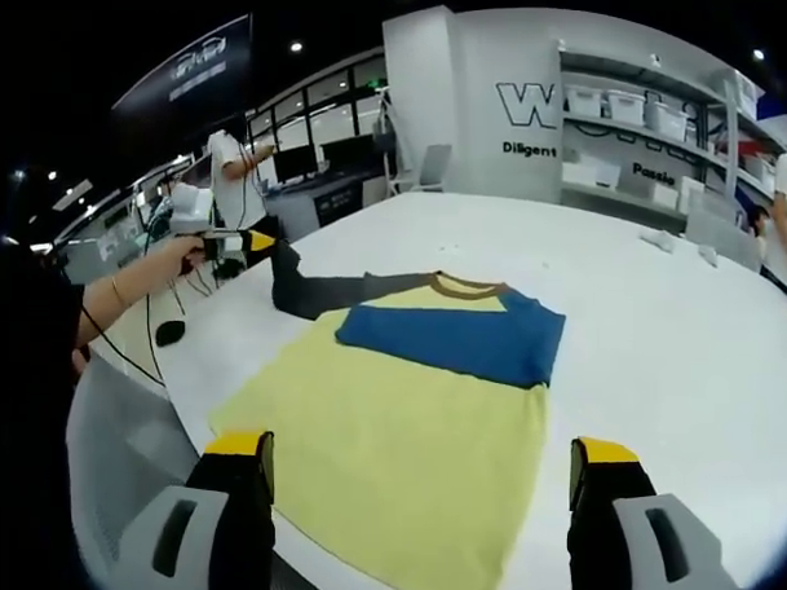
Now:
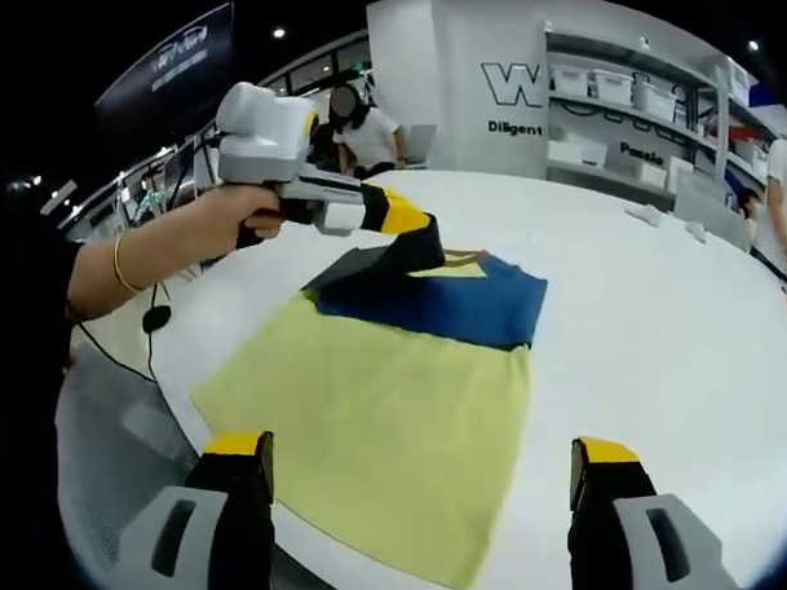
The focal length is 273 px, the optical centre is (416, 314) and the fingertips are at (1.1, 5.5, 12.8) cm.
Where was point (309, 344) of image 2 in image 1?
[329, 374]
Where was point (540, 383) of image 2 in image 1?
[557, 421]
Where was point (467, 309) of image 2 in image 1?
[486, 345]
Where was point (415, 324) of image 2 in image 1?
[435, 358]
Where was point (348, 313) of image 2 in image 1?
[368, 345]
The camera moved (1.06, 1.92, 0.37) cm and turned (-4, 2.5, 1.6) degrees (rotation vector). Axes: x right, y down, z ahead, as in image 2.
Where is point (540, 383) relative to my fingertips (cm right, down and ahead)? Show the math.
Same point in image 1: (557, 421)
Lens distortion: too large to triangulate
Depth ≈ 24.8 cm
Right of the camera ≈ 12.4 cm
Down from the camera ≈ 7.0 cm
Offset = (right, down, depth) − fingertips = (12.4, 7.0, 24.8) − (1.1, 5.5, 12.8) = (11.3, 1.5, 12.0) cm
Would closing now pinch that exact spot? no
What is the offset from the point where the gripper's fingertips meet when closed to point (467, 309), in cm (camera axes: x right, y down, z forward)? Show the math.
Same point in image 1: (486, 345)
Lens distortion: small
With the camera's turn undone = (486, 345) rotated by (4, -2.5, -1.6) degrees = (474, 324)
Shift in y = 324 − 309 = 15 px
Pixels from centre = 324 − 314 = 10 px
Depth = (focal length × move down − pixels from centre × move ahead) / shift = (273 × 1.92 − 10 × 0.37) / 15 = (524.16 − 3.7) / 15 = 520.46 / 15 = 34.7 cm
Right of the camera = (x − centre x) × depth / focal length = (467 − 416) × 34.7 / 273 = 6.5 cm
Down from the camera = (y − centre y) × depth / focal length = (309 − 314) × 34.7 / 273 = -0.6 cm
Offset = (right, down, depth) − fingertips = (6.5, -0.6, 34.7) − (1.1, 5.5, 12.8) = (5.4, -6.1, 21.9) cm
Would closing now pinch that exact spot? no
